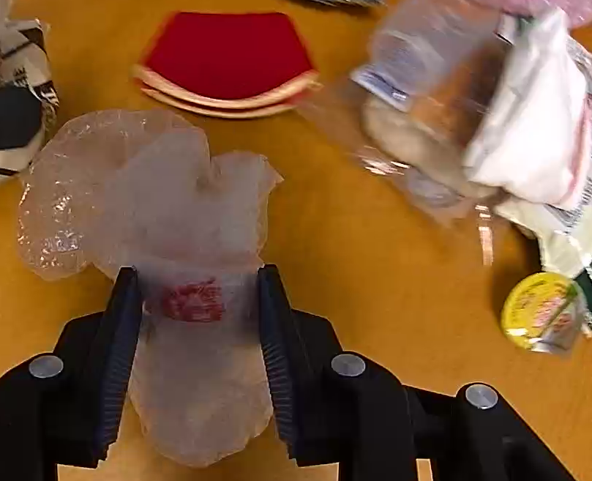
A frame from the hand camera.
**Which is nearer in depth, pixel (498, 238) or pixel (290, 411)? Reply in plain English.**
In the comparison between pixel (498, 238) and pixel (290, 411), the closer to the camera is pixel (290, 411).

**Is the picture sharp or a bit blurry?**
It is a bit blurry, with soft edges on many of the objects.

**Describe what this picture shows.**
A black two-fingered gripper is around a cloudy plastic bag with a red mark on an orange-brown surface, with a dark red item with gold trim, a yellow lid and assorted plastic and paper waste nearby.

**ok so the yellow lid near (542, 311) and pixel (212, 342), which one is further away from the camera in this shot
Reply in plain English.**
Between the yellow lid near (542, 311) and pixel (212, 342), the one lying at greater depth is the yellow lid near (542, 311).

**Estimate the camera's range to pixel (485, 159). Reply in plain English.**
From the lens, pixel (485, 159) is about 15.1 cm away.

